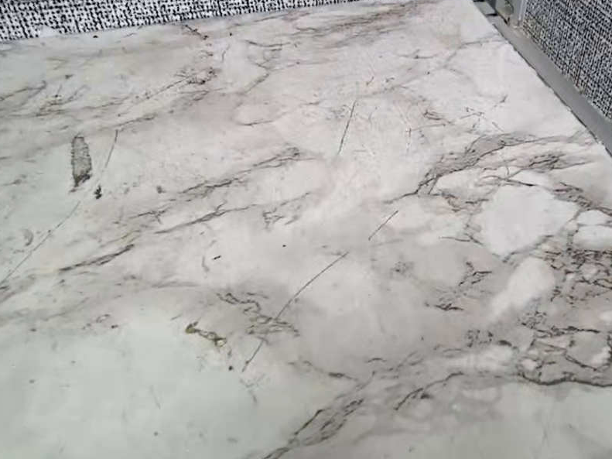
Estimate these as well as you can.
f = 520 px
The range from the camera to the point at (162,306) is 25.1 centimeters.
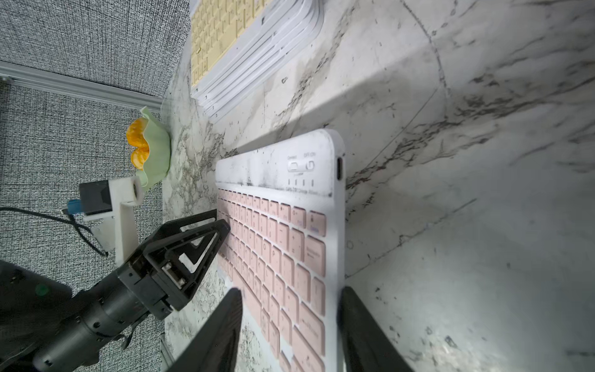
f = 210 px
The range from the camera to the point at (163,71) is 63.9 centimeters.
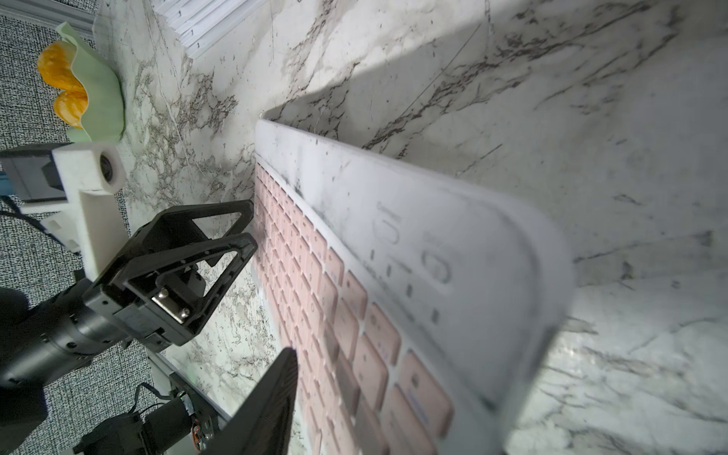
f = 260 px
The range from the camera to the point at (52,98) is 57.1 centimeters.
